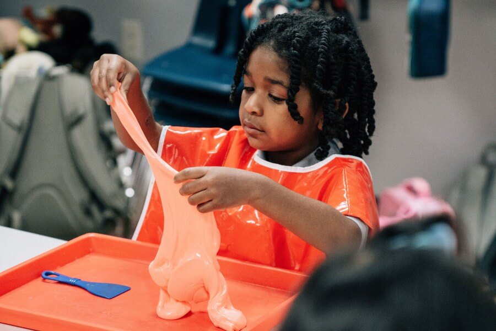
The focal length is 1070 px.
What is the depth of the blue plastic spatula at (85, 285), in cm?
150.4
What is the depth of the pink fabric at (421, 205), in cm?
239.9
